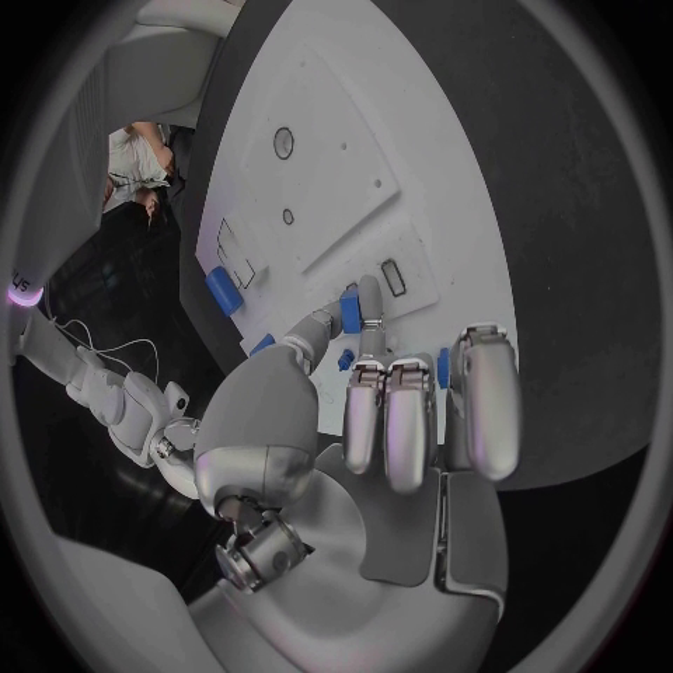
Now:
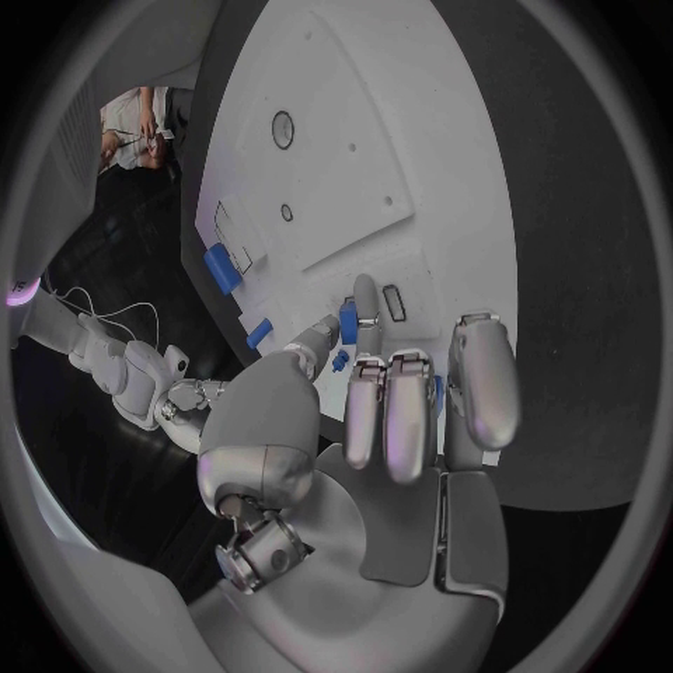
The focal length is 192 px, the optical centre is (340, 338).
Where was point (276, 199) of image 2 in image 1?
[278, 206]
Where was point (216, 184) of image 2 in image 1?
[218, 207]
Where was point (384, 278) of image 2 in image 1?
[382, 255]
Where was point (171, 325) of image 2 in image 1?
[170, 371]
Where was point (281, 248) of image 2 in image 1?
[282, 257]
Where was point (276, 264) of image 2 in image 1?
[278, 274]
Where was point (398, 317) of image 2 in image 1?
[399, 291]
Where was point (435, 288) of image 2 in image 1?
[428, 254]
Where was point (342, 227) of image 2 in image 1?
[340, 217]
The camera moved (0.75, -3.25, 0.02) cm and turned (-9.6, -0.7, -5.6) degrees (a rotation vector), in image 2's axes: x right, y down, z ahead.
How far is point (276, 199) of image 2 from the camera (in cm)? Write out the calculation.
In image 1: (278, 206)
Lens distortion: too large to triangulate
Depth by eye ≈ 12.6 cm
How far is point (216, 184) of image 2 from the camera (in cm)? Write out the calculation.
In image 1: (218, 207)
Lens distortion: too large to triangulate
Depth by eye ≈ 16.5 cm
